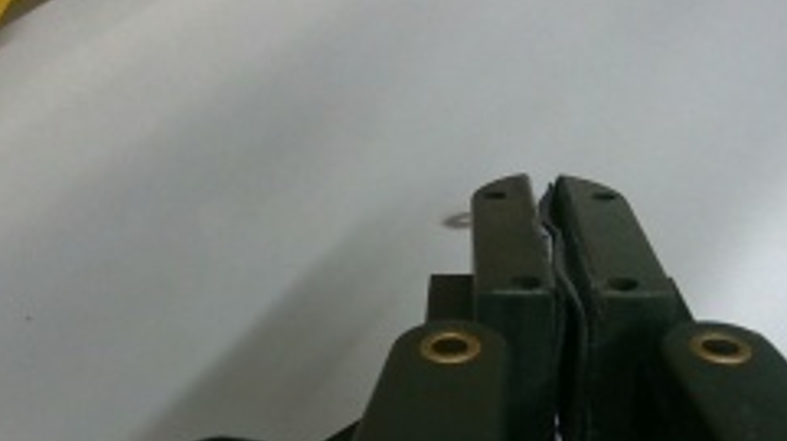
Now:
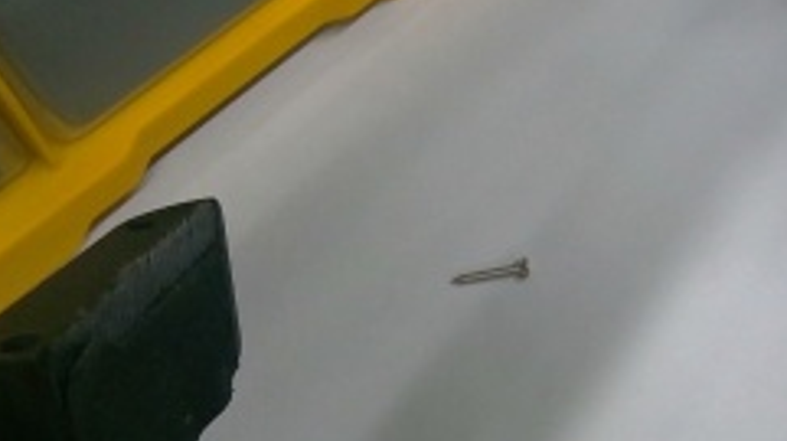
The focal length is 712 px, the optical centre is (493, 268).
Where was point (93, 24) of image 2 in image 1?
out of view
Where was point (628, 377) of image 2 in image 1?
hidden
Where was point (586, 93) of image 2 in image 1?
out of view
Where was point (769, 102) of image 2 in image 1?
out of view
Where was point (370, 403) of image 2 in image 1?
[318, 379]
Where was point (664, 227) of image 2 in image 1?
[721, 170]
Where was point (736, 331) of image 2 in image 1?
out of view
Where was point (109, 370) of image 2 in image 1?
on the gripper
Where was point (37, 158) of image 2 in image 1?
out of view
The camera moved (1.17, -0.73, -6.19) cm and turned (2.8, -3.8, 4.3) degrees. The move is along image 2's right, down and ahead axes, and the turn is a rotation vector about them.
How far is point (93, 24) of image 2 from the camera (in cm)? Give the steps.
Same point in image 1: out of view, so can't triangulate
Estimated depth ≈ 17.6 cm
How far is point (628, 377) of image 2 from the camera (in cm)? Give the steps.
Same point in image 1: hidden, so can't triangulate
Estimated depth ≈ 22.3 cm
